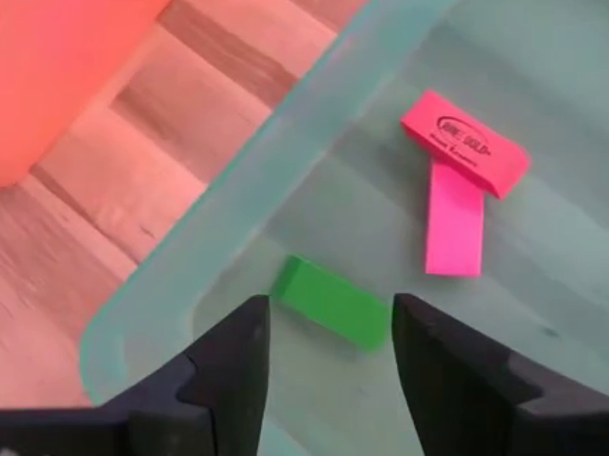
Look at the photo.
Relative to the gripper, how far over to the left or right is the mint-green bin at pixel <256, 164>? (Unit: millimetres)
Left 26 mm
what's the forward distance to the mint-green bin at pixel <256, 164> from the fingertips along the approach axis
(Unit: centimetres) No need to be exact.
10 cm
